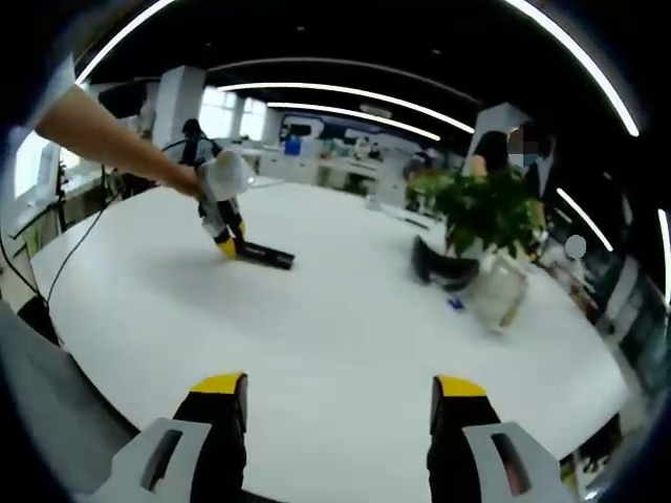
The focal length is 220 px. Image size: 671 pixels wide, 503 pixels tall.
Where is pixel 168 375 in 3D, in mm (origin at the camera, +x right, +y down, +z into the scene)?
(-189, 119, 173)

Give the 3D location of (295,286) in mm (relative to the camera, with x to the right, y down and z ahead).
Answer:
(-71, 29, 368)

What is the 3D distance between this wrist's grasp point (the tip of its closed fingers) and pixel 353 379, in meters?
0.135

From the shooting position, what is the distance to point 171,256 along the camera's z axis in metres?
0.353

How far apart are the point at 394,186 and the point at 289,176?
4.041 ft

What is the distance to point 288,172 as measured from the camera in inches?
94.86

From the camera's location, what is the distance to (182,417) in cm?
5.8

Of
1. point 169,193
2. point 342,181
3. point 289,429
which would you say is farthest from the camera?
point 342,181

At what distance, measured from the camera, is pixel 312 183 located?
2.467m

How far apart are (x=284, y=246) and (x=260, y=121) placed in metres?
4.883

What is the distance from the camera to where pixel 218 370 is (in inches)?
8.06

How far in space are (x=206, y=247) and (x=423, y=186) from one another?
0.564m

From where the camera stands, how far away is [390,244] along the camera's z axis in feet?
2.023

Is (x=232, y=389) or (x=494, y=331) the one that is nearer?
(x=232, y=389)

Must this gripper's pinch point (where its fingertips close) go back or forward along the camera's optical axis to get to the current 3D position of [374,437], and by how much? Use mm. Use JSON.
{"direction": "forward", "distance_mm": 50}

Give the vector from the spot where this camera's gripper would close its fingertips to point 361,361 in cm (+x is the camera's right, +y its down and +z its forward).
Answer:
(1.9, 6.2, 13.8)

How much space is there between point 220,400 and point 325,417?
15.3cm

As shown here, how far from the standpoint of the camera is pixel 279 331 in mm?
279

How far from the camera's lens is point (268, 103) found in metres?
3.700

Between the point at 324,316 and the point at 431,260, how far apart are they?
0.301 metres

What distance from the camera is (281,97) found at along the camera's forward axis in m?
3.644

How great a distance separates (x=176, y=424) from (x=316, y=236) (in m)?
0.527

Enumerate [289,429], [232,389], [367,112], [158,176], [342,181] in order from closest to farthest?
1. [232,389]
2. [289,429]
3. [158,176]
4. [342,181]
5. [367,112]

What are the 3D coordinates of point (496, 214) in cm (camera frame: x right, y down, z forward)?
(34.2, -11.9, 37.7)

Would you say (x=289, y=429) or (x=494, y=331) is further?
(x=494, y=331)

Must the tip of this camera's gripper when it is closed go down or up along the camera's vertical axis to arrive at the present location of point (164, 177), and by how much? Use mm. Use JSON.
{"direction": "up", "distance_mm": 198}

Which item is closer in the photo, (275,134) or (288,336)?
(288,336)
